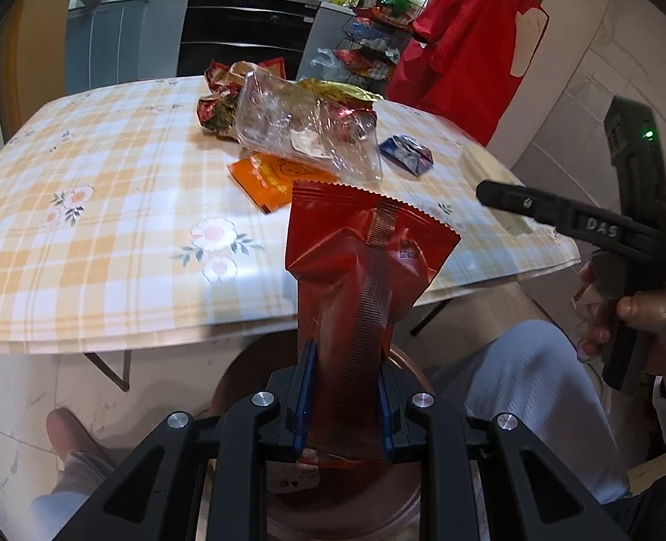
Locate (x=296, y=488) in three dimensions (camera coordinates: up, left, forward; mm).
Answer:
(-365, 65, 369)

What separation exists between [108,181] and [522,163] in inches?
51.45

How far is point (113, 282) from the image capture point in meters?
0.16

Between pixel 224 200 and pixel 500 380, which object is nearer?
pixel 224 200

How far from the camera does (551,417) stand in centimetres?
19.1

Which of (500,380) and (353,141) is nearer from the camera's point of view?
(500,380)

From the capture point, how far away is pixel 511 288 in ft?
3.74

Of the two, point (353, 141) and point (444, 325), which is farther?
point (444, 325)

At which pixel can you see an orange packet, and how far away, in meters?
(273, 183), 0.271 meters

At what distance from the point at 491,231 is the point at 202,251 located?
0.38 meters

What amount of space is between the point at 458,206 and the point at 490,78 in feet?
1.98

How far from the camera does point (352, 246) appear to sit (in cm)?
10.4

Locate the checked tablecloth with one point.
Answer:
[89,225]

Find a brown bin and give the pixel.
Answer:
[403, 515]

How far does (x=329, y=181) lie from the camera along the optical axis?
30.8 centimetres

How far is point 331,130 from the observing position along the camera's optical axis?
327 millimetres

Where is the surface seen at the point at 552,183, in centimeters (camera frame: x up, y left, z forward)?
(35.6, -88.4, 85.7)

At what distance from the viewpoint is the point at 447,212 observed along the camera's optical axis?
358 mm

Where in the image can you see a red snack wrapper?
[366,262]

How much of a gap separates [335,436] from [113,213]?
255mm

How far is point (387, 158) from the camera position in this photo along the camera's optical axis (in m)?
0.41
